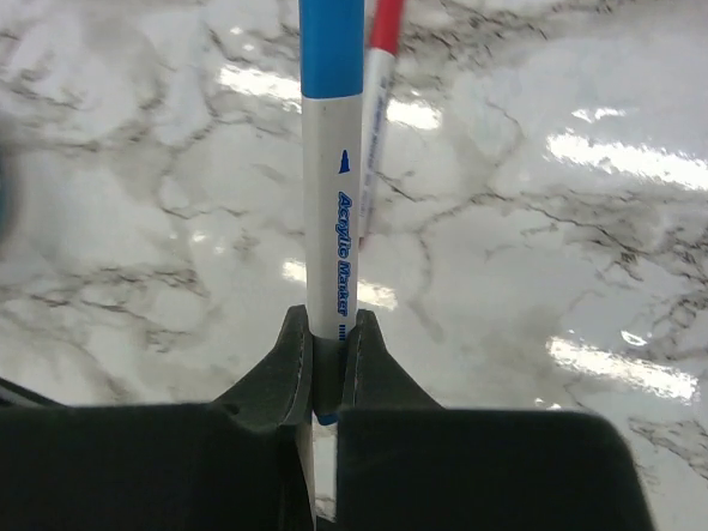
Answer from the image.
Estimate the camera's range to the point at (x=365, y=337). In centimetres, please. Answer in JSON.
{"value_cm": 11.5}
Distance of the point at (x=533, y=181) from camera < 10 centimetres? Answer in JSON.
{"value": false}
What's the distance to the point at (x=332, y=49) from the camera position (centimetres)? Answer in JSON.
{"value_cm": 8.8}
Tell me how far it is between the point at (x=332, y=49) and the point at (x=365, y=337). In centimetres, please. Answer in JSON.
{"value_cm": 6.4}
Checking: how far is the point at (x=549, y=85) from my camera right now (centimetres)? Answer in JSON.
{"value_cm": 20.2}
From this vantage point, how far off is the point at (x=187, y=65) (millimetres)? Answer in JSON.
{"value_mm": 248}
